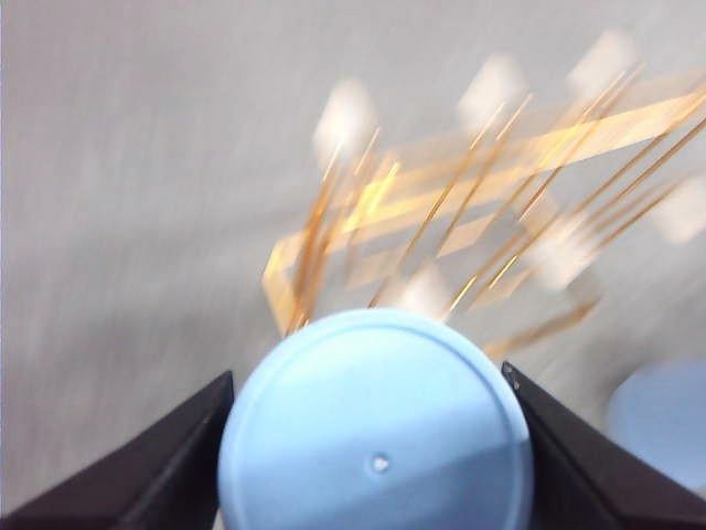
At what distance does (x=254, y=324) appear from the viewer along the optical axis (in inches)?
14.37

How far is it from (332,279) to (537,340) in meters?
0.169

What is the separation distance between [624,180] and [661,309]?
136 millimetres

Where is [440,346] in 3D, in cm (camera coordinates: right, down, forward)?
(1.5, 1.6, 10.0)

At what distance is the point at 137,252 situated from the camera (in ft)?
1.229

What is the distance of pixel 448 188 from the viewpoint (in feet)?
1.483

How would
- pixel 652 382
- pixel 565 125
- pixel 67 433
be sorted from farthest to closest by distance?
pixel 565 125
pixel 652 382
pixel 67 433

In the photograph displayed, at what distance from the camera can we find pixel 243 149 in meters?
0.435

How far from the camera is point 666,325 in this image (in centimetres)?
42.5

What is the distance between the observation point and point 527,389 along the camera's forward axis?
0.112 metres

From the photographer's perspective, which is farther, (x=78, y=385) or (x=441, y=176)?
(x=441, y=176)

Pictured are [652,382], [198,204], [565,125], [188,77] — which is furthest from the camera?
[565,125]

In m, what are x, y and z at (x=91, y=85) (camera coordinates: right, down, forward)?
(-0.240, -0.156, 0.438)

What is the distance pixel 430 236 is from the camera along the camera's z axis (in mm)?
424

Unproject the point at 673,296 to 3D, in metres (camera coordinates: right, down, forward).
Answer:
(0.267, 0.028, 0.440)

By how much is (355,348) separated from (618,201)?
457 millimetres

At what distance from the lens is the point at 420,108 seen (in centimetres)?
49.1

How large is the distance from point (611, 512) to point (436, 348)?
0.039 m

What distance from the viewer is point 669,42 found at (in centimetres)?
61.1

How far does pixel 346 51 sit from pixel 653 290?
0.368 metres

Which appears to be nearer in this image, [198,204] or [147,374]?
[147,374]

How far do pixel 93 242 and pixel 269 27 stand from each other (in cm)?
28.1

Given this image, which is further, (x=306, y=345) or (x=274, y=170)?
(x=274, y=170)
